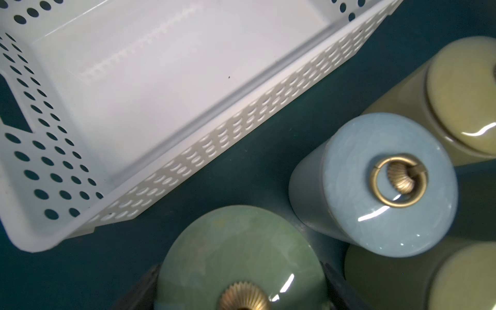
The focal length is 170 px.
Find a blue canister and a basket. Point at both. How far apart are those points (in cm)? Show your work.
Blue canister: at (374, 187), depth ≈ 8.8 cm
Basket: at (137, 85), depth ≈ 19.3 cm
Difference in the image plane ≈ 20.9 cm
Depth difference = 19.3 − 8.8 = 10.5 cm
Distance = √(difference in the image plane² + depth difference²) = √(20.9² + 10.5²) = 23.4 cm
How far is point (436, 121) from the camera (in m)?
0.110
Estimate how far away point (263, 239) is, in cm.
7.4
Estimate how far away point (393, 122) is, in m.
0.100
